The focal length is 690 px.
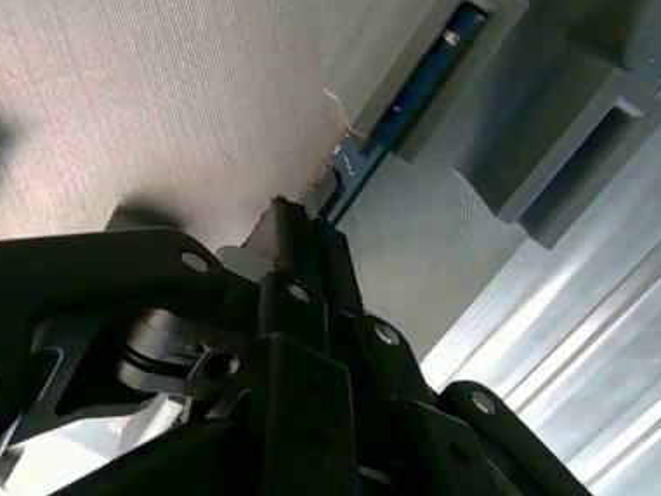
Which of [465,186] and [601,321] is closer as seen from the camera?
[465,186]

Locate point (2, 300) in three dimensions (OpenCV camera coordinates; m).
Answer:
(-0.042, 0.007, 0.084)

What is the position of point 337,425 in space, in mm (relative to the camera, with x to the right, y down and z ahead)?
(1, 23, 89)

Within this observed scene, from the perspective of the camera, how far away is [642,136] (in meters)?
0.139

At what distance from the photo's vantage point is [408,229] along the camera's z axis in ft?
0.560

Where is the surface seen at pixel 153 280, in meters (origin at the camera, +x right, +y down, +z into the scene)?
(-0.028, 0.005, 0.106)

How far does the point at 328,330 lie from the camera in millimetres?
132

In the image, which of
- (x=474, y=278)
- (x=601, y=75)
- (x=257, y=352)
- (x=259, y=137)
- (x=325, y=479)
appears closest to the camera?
(x=325, y=479)

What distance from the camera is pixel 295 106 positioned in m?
0.155

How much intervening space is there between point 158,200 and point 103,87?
0.093 ft

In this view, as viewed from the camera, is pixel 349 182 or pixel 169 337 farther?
pixel 349 182

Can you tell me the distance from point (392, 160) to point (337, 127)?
15 millimetres

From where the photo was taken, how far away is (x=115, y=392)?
4.27 inches

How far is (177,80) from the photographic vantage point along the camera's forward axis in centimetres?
14.9

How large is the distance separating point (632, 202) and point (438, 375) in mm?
67

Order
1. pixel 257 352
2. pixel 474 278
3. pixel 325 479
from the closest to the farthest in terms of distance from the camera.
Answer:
pixel 325 479 → pixel 257 352 → pixel 474 278

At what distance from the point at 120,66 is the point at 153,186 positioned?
1.10 inches

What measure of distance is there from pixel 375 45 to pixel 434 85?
0.062 feet

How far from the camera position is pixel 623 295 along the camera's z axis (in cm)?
19.0

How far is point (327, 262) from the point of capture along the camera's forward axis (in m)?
0.144

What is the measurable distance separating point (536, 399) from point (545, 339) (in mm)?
21

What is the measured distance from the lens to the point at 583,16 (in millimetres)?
153

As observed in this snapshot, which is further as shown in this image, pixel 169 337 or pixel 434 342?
pixel 434 342
